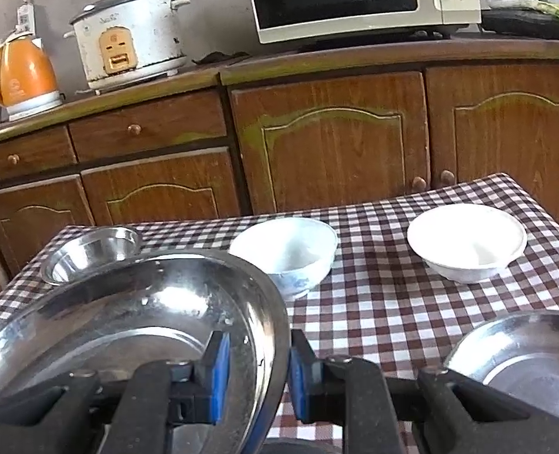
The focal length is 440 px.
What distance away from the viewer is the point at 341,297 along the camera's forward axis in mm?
515

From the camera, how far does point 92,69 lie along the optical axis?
0.94 m

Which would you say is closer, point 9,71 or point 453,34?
point 453,34

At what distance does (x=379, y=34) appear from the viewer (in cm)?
81.8

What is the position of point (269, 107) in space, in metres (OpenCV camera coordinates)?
(-0.017, -0.226, 0.810)

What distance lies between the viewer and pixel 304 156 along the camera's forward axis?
2.763 feet

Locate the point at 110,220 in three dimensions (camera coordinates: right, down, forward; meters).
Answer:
(-0.395, -0.015, 0.974)

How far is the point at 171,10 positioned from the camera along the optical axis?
961 millimetres

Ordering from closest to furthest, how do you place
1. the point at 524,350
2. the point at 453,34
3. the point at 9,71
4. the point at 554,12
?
the point at 524,350
the point at 554,12
the point at 453,34
the point at 9,71

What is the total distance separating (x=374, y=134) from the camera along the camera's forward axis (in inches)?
31.54

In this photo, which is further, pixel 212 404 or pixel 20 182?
pixel 20 182

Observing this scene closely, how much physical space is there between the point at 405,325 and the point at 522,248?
0.17 meters

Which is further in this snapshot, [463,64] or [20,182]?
[20,182]

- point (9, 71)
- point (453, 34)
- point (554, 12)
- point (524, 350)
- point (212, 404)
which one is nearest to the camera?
point (212, 404)

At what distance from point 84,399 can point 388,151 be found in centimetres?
79.7

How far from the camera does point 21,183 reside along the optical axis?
96.6 centimetres

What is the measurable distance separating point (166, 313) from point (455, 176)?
0.75 metres

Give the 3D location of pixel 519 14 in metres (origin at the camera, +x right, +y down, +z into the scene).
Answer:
(0.503, -0.437, 0.726)

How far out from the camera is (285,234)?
0.57 metres

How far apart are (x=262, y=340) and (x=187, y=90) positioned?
2.515 feet

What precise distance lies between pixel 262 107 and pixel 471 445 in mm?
800

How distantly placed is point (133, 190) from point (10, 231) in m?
0.43

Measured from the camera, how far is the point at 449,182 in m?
0.81
